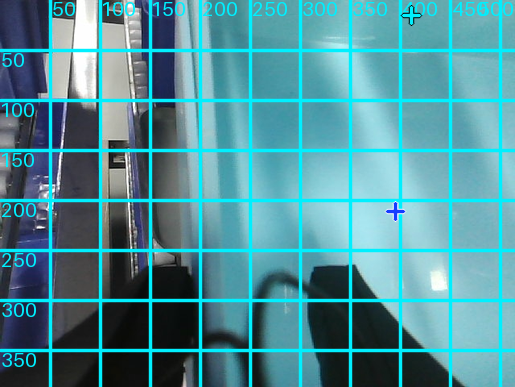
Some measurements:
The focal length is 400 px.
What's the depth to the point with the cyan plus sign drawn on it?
Approximately 23.2cm.
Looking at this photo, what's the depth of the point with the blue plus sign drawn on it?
Approximately 22.4cm.
